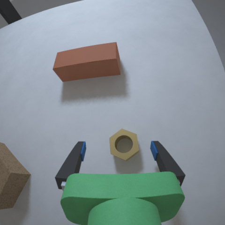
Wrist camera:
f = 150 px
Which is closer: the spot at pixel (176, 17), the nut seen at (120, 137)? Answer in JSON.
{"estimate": "nut seen at (120, 137)"}
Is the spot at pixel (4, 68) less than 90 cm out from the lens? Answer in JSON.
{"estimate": true}
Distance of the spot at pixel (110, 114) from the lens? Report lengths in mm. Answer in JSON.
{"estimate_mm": 244}
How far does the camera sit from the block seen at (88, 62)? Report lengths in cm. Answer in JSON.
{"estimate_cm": 23.7}
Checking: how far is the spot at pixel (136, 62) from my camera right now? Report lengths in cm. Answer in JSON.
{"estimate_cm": 27.5}
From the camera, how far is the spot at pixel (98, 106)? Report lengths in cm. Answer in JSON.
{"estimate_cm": 25.3}
